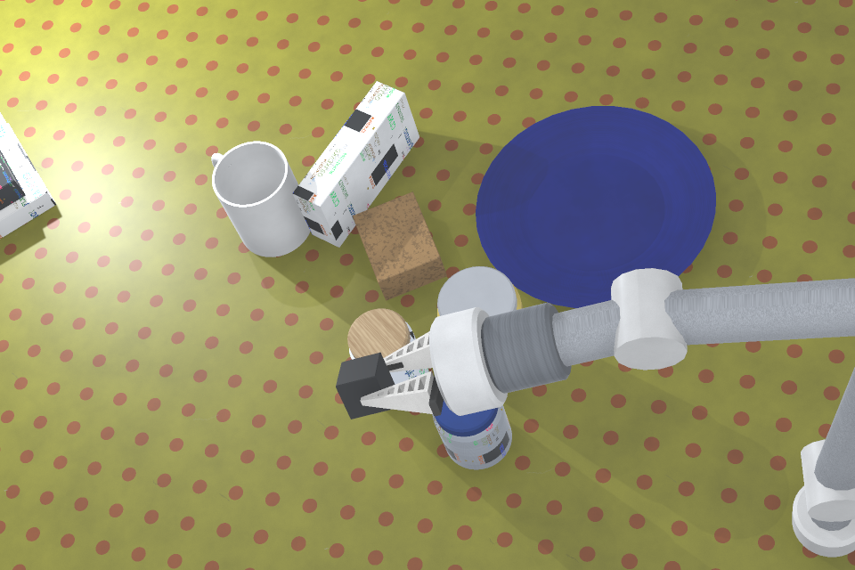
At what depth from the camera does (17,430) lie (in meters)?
1.669

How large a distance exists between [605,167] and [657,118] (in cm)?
8.1

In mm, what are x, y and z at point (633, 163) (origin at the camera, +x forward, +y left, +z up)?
(1685, -234, 138)

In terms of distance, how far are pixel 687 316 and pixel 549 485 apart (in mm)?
457

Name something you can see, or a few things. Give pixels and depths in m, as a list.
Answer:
- block (362, 383): 1.175 m
- mug (253, 183): 1.731 m

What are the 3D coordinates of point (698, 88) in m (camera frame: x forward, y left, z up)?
(1.724, -0.314, 0.228)

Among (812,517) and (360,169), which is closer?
(812,517)

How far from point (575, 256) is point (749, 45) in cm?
34.3

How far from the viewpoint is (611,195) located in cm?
167.0

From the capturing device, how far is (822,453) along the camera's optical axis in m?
1.298

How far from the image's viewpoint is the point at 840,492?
1.315m

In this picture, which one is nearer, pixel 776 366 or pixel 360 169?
pixel 776 366

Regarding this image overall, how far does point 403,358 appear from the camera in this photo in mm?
1202

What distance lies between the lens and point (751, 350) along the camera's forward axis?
1548 mm

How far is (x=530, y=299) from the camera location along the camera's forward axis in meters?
1.628

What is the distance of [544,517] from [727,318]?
0.471 metres

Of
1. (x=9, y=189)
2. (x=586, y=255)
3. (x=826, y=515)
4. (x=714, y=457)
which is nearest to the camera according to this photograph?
(x=826, y=515)

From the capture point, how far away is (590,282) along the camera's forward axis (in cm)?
161.3
